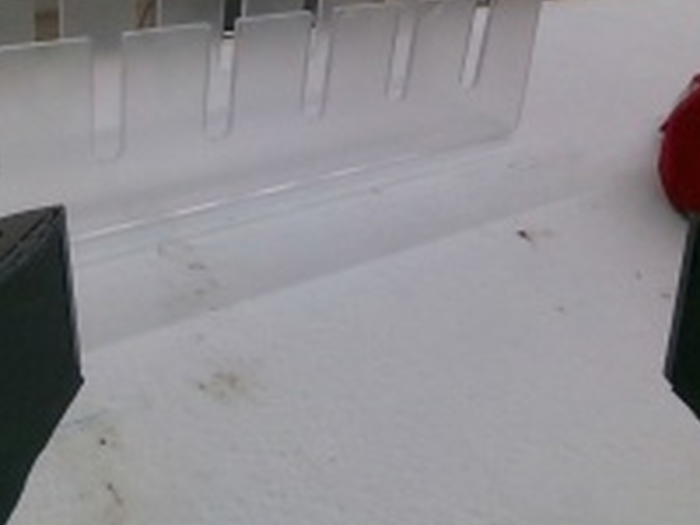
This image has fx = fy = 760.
**Question:** Which is farther out, pixel (684, 460) or pixel (313, 26)?
a: pixel (313, 26)
b: pixel (684, 460)
**Answer:** a

**Question:** What's the z-distance of pixel (267, 250) from the camera?
a: 49.3 cm
b: 25.2 cm
**Answer:** b

**Question:** Pixel (253, 330) is how far from the camera?
a: 21.5 cm
b: 32.7 cm
c: 14.2 cm
d: 9.4 cm
**Answer:** a

**Question:** Give the 3D distance separating pixel (498, 99) and pixel (267, 250).
a: 4.1 cm
b: 14.2 cm
c: 7.6 cm
d: 26.4 cm
**Answer:** b

**Question:** How far does the camera sit from pixel (127, 1)?
a: 48.6 cm
b: 27.6 cm
**Answer:** b

**Question:** Is pixel (498, 99) less than 10 cm out from the lens?
a: No
b: Yes
**Answer:** a

**Question:** Based on this photo, what's the distance between pixel (313, 26) and pixel (127, 1)?
a: 7.5 cm
b: 16.1 cm
**Answer:** a

